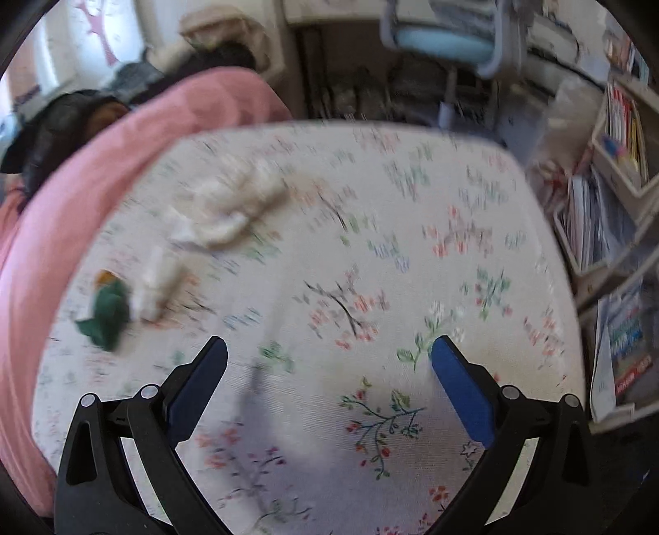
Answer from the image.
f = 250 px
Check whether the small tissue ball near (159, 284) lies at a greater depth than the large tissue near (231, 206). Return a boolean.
False
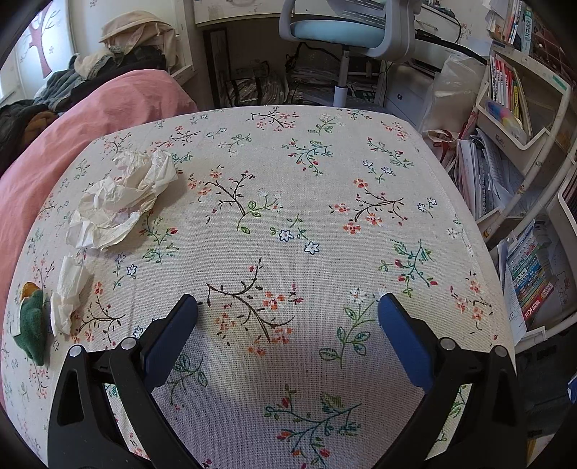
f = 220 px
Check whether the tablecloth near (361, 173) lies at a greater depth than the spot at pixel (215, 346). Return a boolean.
True
